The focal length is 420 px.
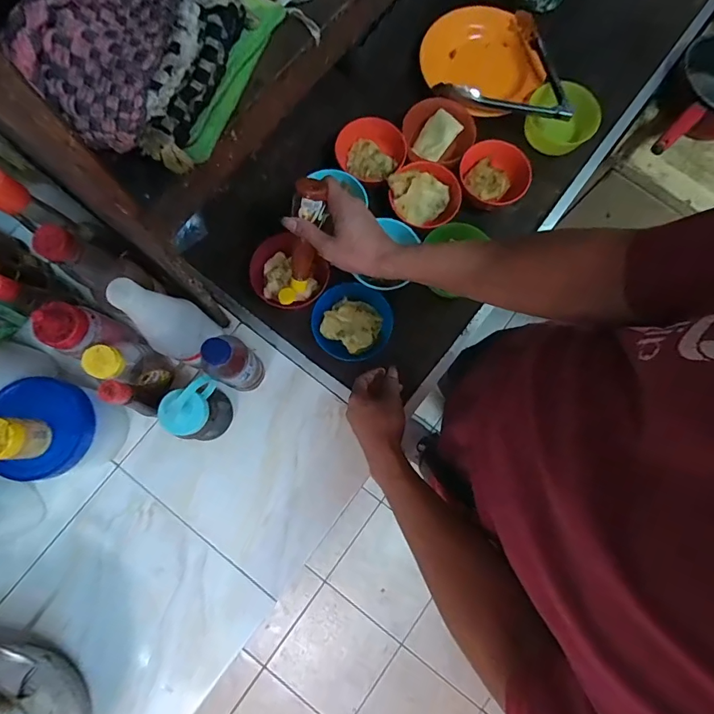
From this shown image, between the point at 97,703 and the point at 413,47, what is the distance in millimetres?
1197

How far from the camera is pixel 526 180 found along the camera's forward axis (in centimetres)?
67.3

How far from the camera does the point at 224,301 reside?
659 millimetres

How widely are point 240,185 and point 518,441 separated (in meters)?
0.584

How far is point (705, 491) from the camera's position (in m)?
0.198

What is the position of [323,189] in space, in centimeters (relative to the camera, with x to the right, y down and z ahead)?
(-4.1, -20.5, 50.9)

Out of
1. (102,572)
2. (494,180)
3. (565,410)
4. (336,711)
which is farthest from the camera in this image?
(336,711)

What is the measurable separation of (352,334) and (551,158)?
472 mm

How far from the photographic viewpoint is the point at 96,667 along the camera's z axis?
553 mm

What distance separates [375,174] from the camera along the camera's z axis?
0.676 m

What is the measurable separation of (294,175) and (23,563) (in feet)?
2.345

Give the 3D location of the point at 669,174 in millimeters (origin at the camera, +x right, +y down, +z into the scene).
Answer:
(570, -333, 758)

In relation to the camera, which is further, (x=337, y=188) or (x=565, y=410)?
(x=337, y=188)

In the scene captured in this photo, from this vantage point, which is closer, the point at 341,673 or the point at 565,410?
the point at 565,410

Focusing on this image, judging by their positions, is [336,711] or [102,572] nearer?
[102,572]

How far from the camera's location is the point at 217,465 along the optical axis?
61.3 centimetres

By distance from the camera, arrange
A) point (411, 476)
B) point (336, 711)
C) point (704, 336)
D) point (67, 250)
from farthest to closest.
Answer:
1. point (336, 711)
2. point (411, 476)
3. point (67, 250)
4. point (704, 336)

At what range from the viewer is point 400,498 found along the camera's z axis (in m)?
0.466

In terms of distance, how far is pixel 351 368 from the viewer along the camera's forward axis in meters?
0.647

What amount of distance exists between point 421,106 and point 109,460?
2.421 ft

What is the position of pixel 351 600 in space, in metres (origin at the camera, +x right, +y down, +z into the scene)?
(-0.017, 0.760, 1.297)

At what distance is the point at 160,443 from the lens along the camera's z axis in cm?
61.1

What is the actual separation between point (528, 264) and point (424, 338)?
10.50 inches
